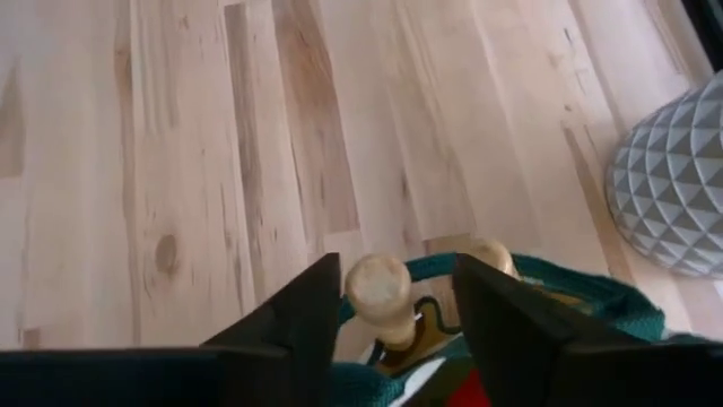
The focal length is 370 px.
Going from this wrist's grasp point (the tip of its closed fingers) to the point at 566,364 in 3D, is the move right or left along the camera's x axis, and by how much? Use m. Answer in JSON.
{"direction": "right", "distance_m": 0.020}

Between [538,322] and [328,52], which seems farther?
[328,52]

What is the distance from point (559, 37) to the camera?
320 millimetres

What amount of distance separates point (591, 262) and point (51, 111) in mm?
462

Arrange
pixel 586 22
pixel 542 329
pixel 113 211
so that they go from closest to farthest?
pixel 542 329 → pixel 113 211 → pixel 586 22

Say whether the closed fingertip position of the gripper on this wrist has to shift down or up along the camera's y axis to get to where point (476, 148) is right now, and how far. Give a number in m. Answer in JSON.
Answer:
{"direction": "up", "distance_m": 0.063}

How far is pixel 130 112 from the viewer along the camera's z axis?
314mm

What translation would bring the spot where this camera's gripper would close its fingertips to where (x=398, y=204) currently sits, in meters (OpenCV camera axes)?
(0.013, -0.018, 0.178)

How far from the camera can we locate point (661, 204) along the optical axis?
226mm

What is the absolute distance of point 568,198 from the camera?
285mm

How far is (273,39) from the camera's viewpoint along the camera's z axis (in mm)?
328

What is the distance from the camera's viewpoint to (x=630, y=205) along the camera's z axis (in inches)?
9.96

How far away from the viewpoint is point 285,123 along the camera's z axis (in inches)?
12.10

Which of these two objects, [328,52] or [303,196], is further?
[328,52]

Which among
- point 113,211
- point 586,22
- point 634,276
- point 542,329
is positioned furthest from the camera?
point 586,22

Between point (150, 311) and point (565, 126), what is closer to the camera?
point (150, 311)

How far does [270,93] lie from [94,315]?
8.70 inches

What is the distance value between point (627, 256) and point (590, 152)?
0.279 feet

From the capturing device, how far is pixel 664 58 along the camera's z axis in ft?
1.022

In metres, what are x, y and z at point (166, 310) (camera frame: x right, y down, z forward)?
(-0.151, 0.080, 0.272)

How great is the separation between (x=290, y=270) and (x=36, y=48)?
0.316 m

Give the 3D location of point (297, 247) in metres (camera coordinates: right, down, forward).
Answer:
(-0.054, 0.033, 0.282)

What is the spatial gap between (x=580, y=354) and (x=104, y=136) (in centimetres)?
37.0

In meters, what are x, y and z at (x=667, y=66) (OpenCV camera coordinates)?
(0.255, -0.118, 0.310)

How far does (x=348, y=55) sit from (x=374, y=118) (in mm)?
64

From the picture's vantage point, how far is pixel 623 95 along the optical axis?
304 mm

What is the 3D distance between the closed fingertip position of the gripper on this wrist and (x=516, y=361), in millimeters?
44
